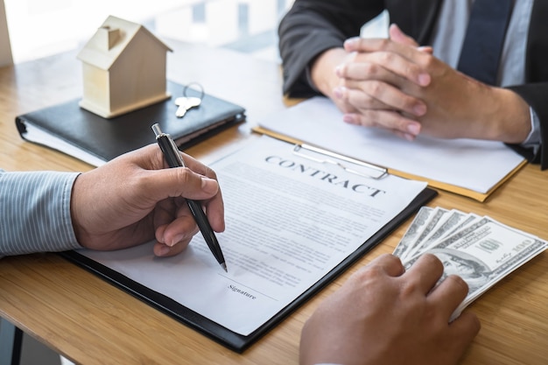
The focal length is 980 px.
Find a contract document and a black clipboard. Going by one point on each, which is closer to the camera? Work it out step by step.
Contract document: at (271, 235), depth: about 92.3 cm
Black clipboard: at (272, 321), depth: about 82.0 cm
Compare the depths: 82.0 < 92.3
Closer: black clipboard
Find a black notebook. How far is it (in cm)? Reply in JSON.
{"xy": [125, 127], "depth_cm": 109.9}
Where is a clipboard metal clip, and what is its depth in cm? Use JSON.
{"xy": [324, 152], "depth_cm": 108.6}
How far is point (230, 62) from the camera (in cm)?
138.9
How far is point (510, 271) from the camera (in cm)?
88.3
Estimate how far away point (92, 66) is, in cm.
111.8
